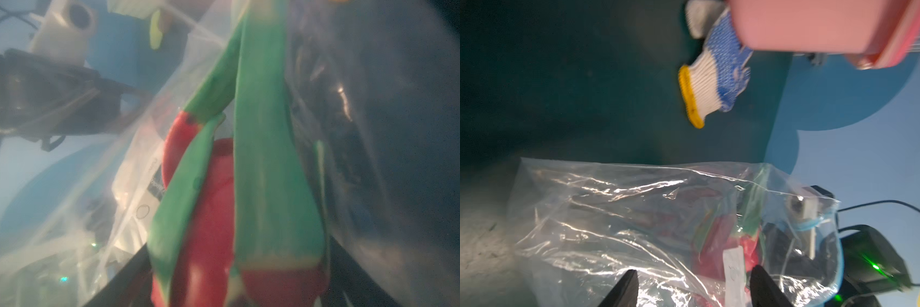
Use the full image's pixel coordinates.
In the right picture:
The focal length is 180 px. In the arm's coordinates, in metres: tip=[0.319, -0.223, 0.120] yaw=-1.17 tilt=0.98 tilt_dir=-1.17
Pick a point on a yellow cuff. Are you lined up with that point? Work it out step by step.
Yellow cuff: at (690, 96)
Going straight down, the gripper lands at: (585, 195)
Error right in the image ≈ 0.127 m
Error up in the image ≈ 0.058 m
Image right, in the arm's axes = (cos(yaw), sin(yaw)) = (cos(-1.17), sin(-1.17)) = (0.390, -0.921)
Image up, in the arm's axes = (-sin(yaw), cos(yaw)) = (0.921, 0.390)
Move = error right × image right + error up × image up = 0.127 × (0.390, -0.921) + 0.058 × (0.921, 0.390) = (0.103, -0.094) m
Goal = tip + move = (0.319, -0.223) + (0.103, -0.094) = (0.422, -0.317) m
Distance to move = √(0.103² + (-0.094)²) = 0.139 m
Lined up (within 0.02 m)? 0.139 ≥ 0.02, so no
